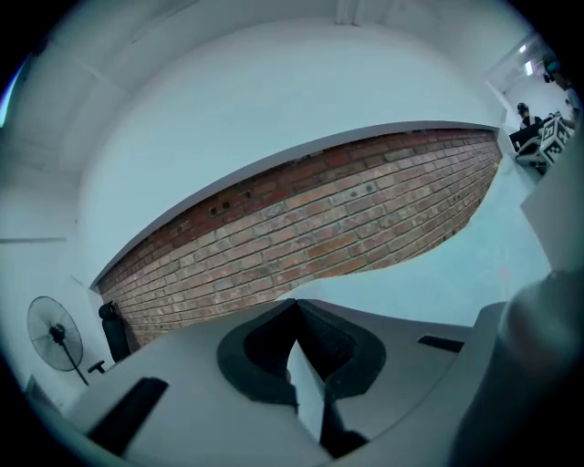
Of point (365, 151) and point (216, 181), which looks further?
point (365, 151)

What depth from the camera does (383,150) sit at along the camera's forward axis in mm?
564

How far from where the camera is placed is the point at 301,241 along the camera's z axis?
1.923 feet

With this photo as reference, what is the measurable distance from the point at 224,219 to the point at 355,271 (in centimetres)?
64.7

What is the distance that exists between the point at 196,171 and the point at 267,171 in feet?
1.000

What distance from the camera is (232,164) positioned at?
46.0cm

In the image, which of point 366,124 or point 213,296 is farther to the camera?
point 213,296

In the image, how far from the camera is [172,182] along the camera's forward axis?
471mm

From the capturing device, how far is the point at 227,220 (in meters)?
0.604

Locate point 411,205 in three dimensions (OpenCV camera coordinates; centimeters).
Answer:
(58.7, -13.5, 55.8)

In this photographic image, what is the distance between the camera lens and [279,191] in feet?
1.939

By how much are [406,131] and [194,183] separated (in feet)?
3.679

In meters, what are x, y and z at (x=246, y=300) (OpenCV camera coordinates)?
(-0.221, 0.324, 0.600)

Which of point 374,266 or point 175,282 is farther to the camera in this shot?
point 175,282

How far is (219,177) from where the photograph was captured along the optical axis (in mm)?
463

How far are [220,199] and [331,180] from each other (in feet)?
1.722

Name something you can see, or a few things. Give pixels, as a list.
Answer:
- standing fan (55, 337)

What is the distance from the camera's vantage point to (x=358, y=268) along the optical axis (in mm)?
572
